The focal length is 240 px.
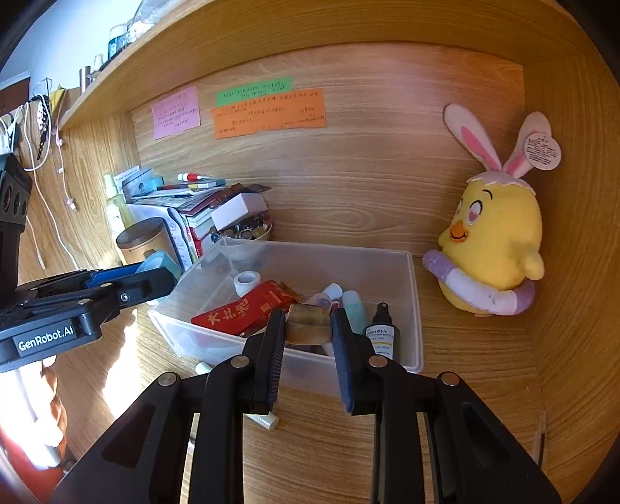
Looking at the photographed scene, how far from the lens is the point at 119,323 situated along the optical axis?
0.958 ft

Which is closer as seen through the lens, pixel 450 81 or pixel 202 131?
pixel 450 81

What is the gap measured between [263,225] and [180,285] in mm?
178

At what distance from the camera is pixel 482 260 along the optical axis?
20.0 centimetres

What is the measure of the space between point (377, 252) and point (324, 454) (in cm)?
22.3

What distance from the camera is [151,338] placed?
270 millimetres

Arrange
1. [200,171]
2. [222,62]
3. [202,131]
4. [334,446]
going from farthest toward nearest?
[200,171]
[202,131]
[222,62]
[334,446]

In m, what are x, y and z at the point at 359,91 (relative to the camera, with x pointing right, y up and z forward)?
(0.077, 0.235, 0.276)

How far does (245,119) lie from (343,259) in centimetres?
28.5

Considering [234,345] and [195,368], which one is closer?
[234,345]

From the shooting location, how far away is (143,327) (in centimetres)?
28.6

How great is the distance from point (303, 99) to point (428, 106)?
0.606 feet

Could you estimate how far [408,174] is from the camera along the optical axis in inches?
12.60

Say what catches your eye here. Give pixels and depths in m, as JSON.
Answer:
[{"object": "brown block", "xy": [308, 324], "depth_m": 0.124}]

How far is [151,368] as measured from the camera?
0.747ft

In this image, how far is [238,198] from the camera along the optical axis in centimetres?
35.6

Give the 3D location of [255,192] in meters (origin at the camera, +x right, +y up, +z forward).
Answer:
(-0.087, 0.111, 0.395)

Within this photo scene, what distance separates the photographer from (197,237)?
1.255 ft
